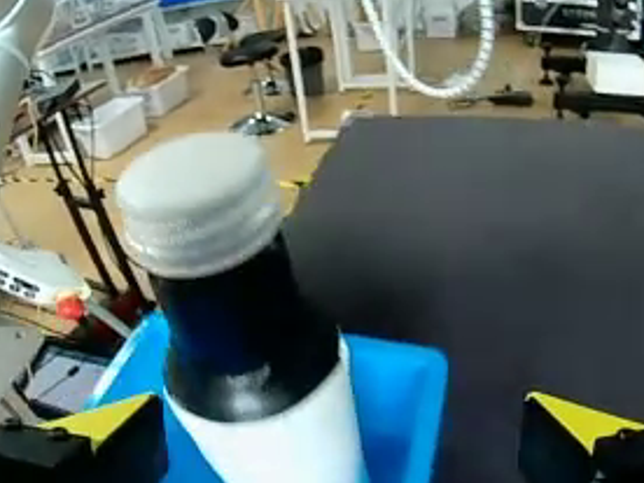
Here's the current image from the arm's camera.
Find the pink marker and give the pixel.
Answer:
I can't see the pink marker here.
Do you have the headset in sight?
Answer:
no
Estimate how far from the lens the bottle at [241, 362] is. No need to be exact. Tell me briefly.
Answer:
Roughly 0.14 metres.
